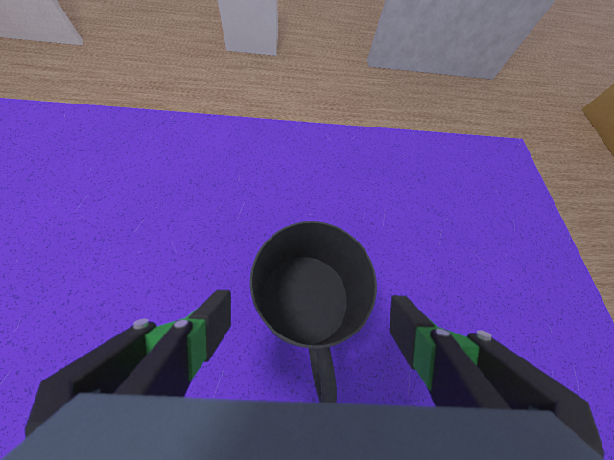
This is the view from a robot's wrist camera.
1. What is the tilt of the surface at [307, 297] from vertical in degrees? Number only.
90
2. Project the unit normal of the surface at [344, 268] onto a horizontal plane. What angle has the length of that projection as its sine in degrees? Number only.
89
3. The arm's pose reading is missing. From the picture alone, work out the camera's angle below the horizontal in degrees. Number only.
64
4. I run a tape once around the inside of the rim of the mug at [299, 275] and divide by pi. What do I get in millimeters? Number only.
85
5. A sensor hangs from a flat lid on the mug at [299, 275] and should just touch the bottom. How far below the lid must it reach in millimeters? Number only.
78
